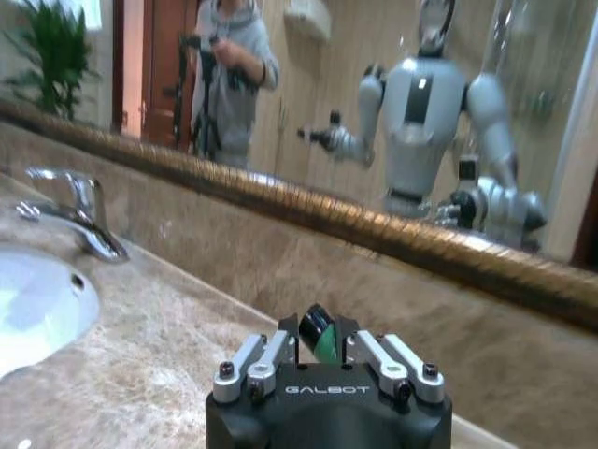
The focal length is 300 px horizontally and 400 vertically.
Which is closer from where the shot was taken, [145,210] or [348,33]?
[145,210]

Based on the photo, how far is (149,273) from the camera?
1.940 ft

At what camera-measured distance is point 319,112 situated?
2.931m

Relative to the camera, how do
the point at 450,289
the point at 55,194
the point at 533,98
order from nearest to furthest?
the point at 450,289 → the point at 55,194 → the point at 533,98

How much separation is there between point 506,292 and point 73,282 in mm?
752

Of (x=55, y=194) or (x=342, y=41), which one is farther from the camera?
(x=342, y=41)

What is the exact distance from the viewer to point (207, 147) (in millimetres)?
1610

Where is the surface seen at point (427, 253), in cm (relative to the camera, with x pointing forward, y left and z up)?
(38.5, -16.0, -2.1)

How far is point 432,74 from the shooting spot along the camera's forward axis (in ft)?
3.531

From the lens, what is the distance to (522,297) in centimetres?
34.5

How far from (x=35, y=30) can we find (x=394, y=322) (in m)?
1.441

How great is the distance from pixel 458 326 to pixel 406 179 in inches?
33.25

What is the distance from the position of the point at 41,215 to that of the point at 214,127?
3.752ft

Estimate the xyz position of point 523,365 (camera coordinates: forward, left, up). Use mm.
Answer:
(353, -261, -117)

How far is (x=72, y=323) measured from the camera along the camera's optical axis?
59.7 centimetres

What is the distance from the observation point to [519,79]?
2.118 m

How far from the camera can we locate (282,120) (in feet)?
8.329
